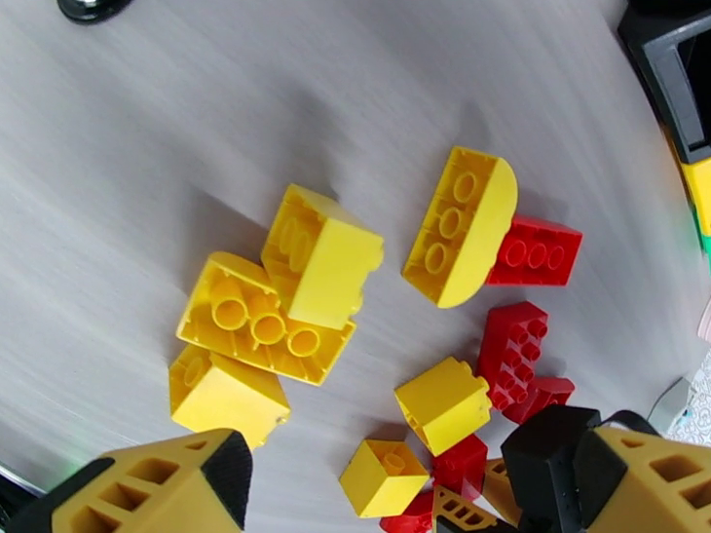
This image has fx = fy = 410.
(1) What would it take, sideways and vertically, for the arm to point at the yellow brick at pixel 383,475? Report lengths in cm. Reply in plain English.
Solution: Translate 1.2 centimetres to the left and 10.7 centimetres down.
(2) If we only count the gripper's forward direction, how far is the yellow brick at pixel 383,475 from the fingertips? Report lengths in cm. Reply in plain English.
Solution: That'd be 6.6 centimetres.
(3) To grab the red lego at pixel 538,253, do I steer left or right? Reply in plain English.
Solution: Right, I think.
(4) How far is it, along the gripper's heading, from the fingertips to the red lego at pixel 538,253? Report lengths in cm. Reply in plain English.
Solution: The red lego at pixel 538,253 is 12.1 centimetres ahead.
